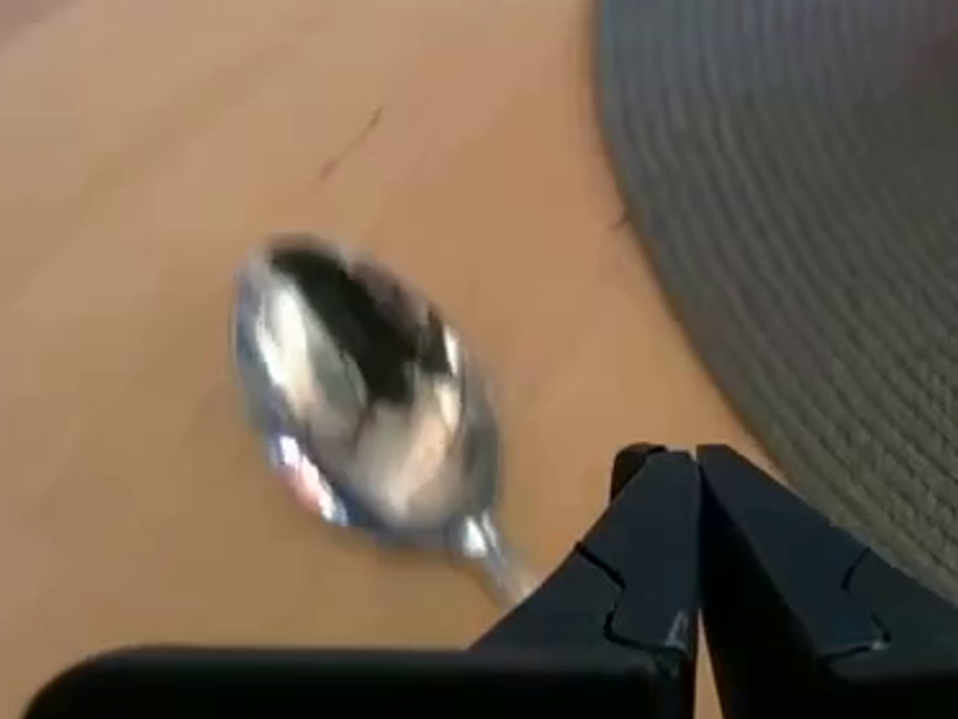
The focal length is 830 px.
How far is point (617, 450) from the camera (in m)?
0.151
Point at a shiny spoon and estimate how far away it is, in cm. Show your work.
Location: (365, 412)
Endpoints: (286, 478), (474, 377)
Span in pixels = sqrt((474 - 286)^2 + (478 - 377)^2) = 213 px
Real span ≈ 3.8 cm
Distance from the camera = focal length * real span / span in pixels = 830 * 3.8 / 213 = 14.8 cm
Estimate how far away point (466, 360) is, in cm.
16.0
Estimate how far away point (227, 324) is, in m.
0.159
